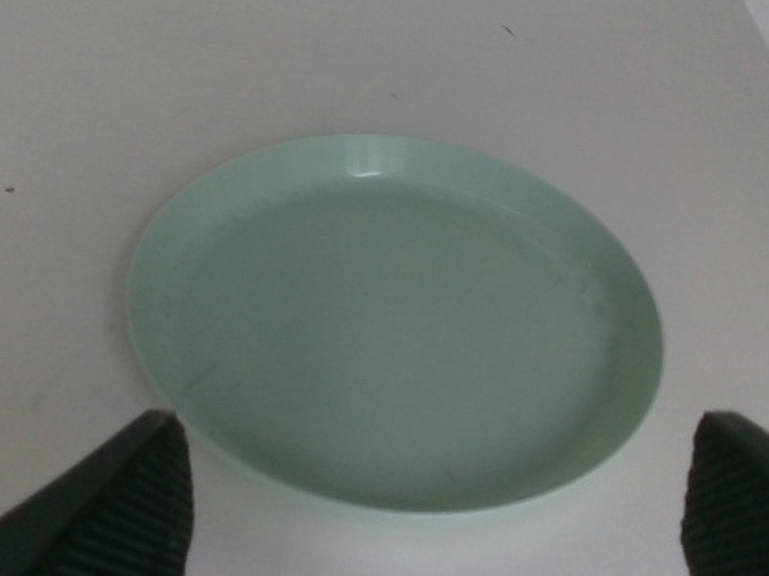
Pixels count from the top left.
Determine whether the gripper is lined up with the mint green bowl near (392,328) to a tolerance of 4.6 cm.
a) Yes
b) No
b

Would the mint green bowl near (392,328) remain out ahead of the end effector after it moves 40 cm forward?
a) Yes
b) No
b

